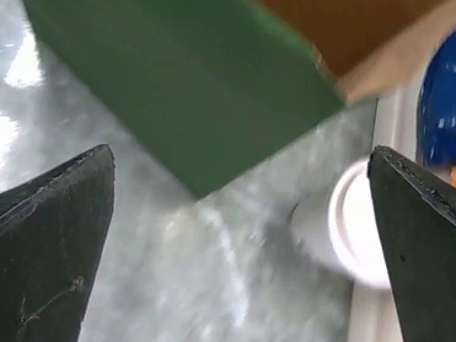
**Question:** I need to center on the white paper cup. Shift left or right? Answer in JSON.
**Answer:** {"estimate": "right"}

